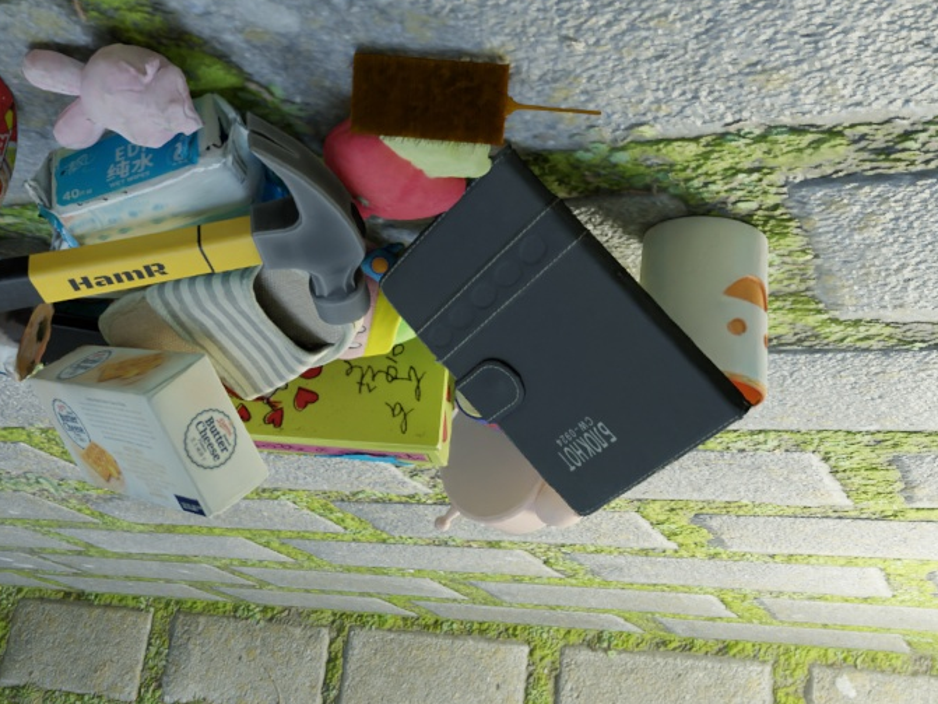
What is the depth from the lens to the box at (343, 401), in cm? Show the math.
Edges: (234, 397), (452, 419)
Real size across the line of sight: about 17.6 cm
Size in the image = sqrt((452 - 234)^2 + (419 - 397)^2) = 219 px
Focal length: about 1280 px
Depth = focal length * real size / size in the image = 1280 * 17.6 / 219 = 102.9 cm
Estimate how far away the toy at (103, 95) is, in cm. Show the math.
Edges: (26, 79), (185, 76)
Real size across the line of sight: about 8.7 cm
Size in the image = sqrt((185 - 26)^2 + (79 - 76)^2) = 159 px
Depth = focal length * real size / size in the image = 1280 * 8.7 / 159 = 70.0 cm
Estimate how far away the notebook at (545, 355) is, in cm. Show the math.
Edges: (436, 220), (665, 466)
Real size across the line of sight: about 20.9 cm
Size in the image = sqrt((665 - 436)^2 + (466 - 220)^2) = 336 px
Depth = focal length * real size / size in the image = 1280 * 20.9 / 336 = 79.6 cm
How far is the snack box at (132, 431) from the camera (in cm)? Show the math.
Edges: (100, 345), (201, 516)
Real size across the line of sight: about 14.7 cm
Size in the image = sqrt((201 - 100)^2 + (516 - 345)^2) = 199 px
Depth = focal length * real size / size in the image = 1280 * 14.7 / 199 = 94.6 cm
